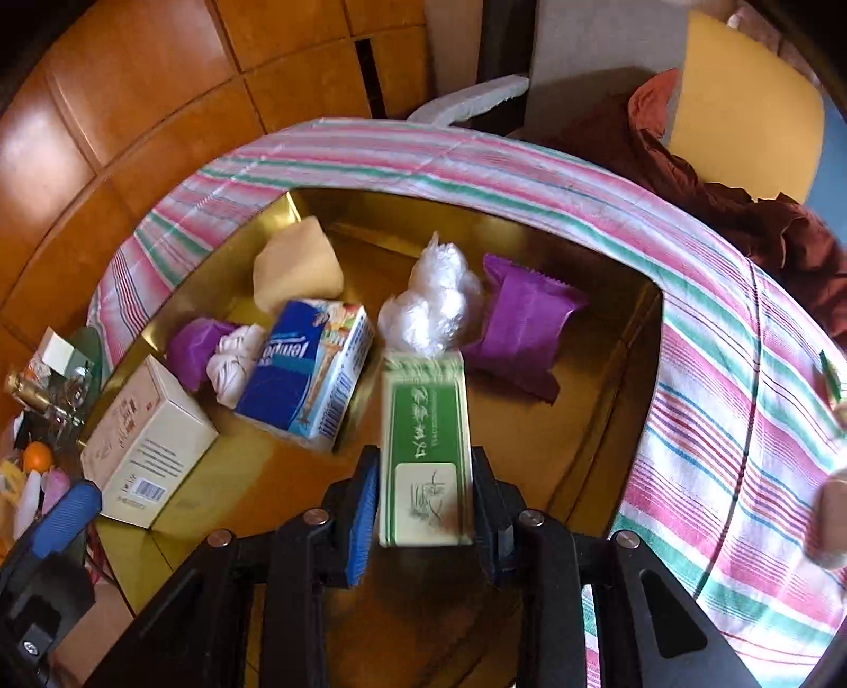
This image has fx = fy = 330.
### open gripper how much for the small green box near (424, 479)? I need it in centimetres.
Approx. 3.1 cm.

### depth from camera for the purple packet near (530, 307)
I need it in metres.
Approx. 0.139 m.

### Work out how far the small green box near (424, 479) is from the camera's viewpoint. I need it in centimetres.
Approx. 10.5 cm.

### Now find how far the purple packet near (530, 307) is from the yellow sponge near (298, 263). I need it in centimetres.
Approx. 13.1 cm.

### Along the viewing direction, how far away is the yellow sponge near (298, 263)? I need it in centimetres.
Approx. 17.5 cm.

